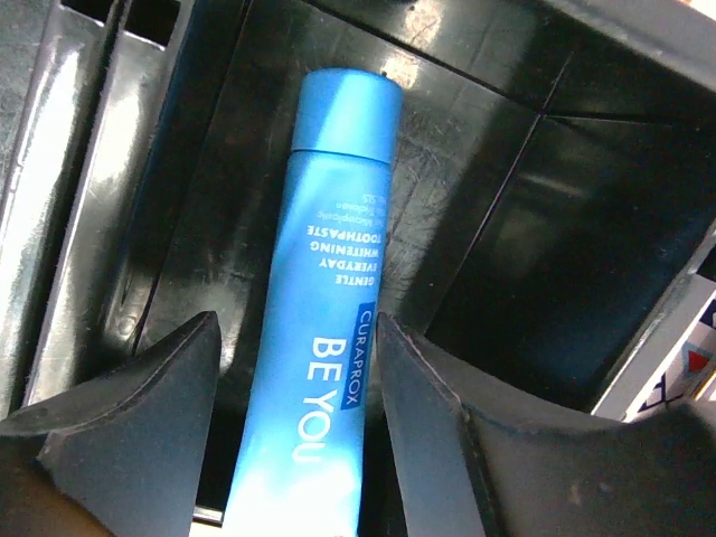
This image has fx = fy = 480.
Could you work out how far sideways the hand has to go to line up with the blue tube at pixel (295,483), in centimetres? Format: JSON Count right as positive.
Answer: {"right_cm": 0.4}
